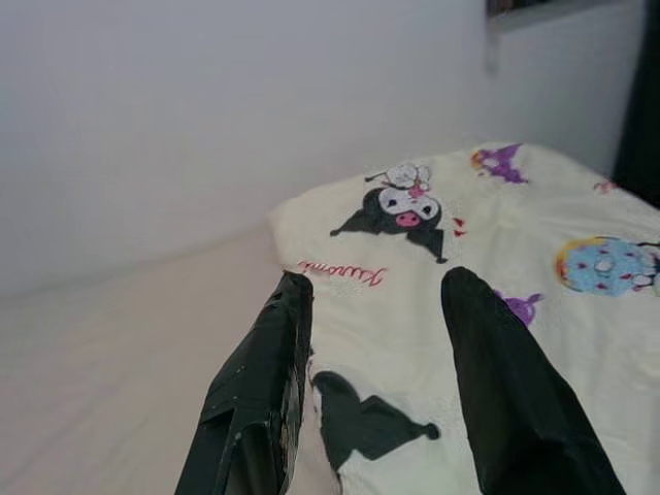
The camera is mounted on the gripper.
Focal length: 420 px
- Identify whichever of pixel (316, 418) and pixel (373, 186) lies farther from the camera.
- pixel (373, 186)
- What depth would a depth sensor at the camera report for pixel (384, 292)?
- roughly 64.5 cm
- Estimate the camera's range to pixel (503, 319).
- roughly 8.2 cm
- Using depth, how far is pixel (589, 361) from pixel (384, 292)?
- roughly 27.7 cm
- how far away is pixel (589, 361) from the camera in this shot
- roughly 50.3 cm
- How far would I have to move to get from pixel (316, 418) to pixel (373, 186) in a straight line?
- roughly 46.0 cm
